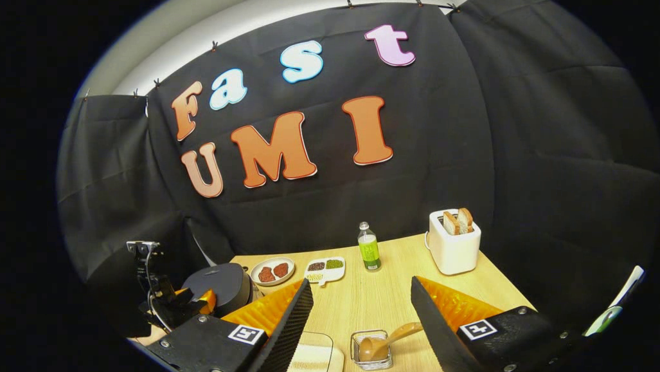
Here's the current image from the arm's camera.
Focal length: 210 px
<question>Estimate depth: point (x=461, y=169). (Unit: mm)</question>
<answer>747 millimeters</answer>
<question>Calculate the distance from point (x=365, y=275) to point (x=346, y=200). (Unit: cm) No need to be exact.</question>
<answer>37 centimeters</answer>
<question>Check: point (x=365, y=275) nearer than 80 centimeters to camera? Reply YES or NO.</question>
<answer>YES</answer>
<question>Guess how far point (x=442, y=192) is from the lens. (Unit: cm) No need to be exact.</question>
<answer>79 centimeters</answer>
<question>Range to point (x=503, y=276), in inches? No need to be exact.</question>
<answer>14 inches</answer>
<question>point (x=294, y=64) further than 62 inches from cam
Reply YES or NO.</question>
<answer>NO</answer>
